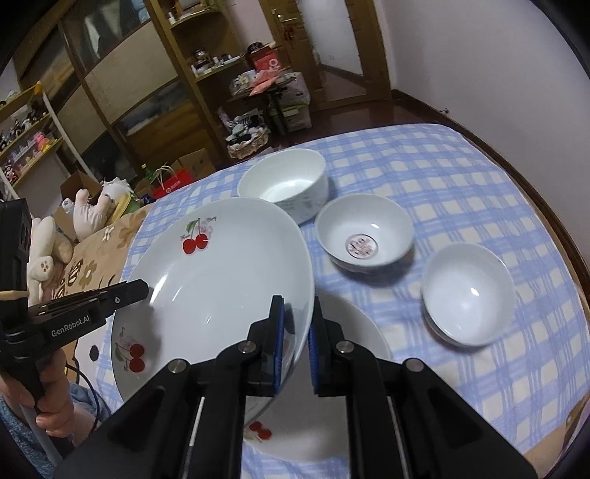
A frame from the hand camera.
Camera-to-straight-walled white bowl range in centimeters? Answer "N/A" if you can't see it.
42.6 cm
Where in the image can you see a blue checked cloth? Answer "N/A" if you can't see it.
461,184
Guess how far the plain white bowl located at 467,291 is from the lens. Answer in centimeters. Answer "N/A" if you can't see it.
20.0 cm
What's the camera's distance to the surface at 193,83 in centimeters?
100.5 cm
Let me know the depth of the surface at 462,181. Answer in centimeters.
30.3 cm
